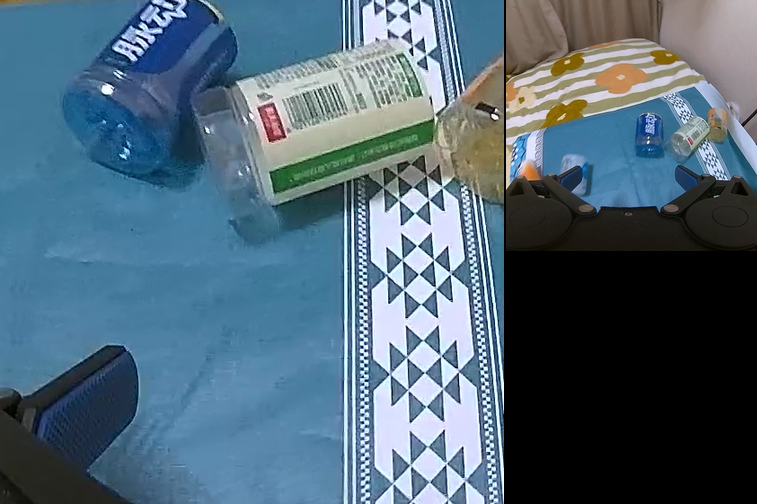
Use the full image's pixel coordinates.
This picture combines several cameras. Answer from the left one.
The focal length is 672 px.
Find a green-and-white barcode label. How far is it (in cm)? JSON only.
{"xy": [328, 127], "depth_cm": 30.1}
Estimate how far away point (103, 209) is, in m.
0.34
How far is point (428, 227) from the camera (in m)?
0.33
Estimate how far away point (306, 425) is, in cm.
27.6
